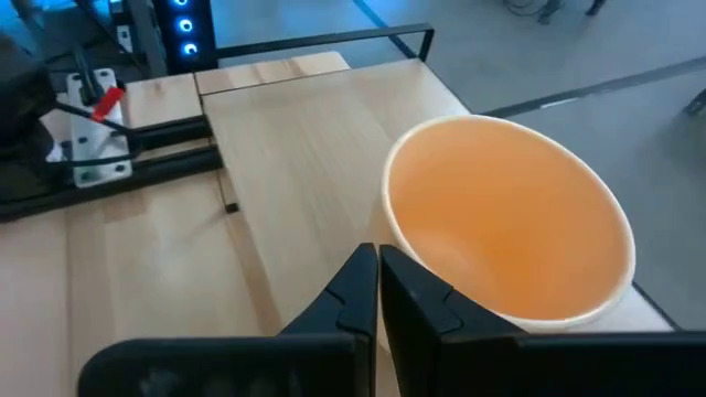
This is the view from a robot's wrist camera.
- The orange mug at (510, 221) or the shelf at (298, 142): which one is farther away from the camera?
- the shelf
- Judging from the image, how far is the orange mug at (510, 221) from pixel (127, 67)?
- 5.3 feet
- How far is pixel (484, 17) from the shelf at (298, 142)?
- 9.0 feet
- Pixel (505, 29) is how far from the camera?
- 8.0 feet
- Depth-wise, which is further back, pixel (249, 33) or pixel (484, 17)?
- pixel (484, 17)
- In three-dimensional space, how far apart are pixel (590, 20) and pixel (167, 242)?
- 11.1 feet
